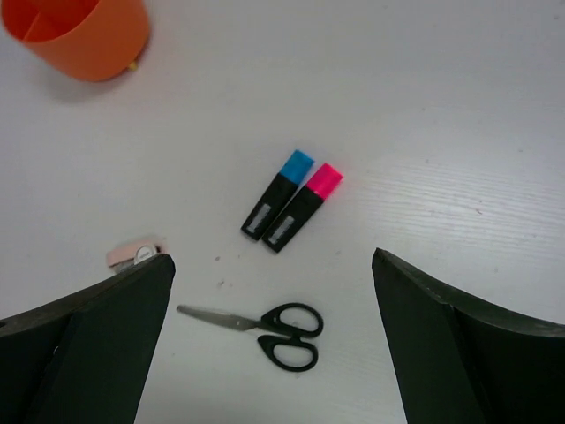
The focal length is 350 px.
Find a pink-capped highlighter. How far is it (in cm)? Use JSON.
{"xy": [309, 199], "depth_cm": 35.6}
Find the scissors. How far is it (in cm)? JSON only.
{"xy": [269, 322], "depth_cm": 34.7}
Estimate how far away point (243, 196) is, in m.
0.389
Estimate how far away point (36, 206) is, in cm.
44.5
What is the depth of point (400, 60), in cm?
38.8
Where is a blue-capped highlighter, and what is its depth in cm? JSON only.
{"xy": [283, 185], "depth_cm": 36.6}
